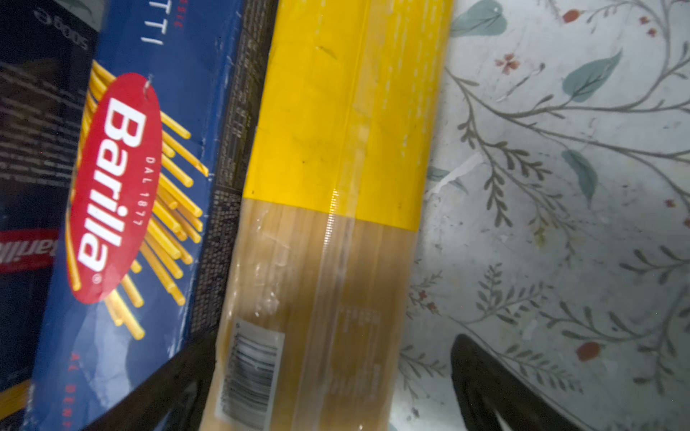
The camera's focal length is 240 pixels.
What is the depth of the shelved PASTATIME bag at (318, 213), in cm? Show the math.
Actual size ≈ 7.7 cm
Edges: (243, 202), (417, 229)
Apparent size = √((417 − 243)² + (229 − 202)²) = 176 px
Distance from the camera = focal length × actual size ÷ apparent size = 240 × 7.7 ÷ 176 = 10.5 cm
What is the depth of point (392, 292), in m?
0.104
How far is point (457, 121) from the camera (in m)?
0.124
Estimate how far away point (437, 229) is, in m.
0.121
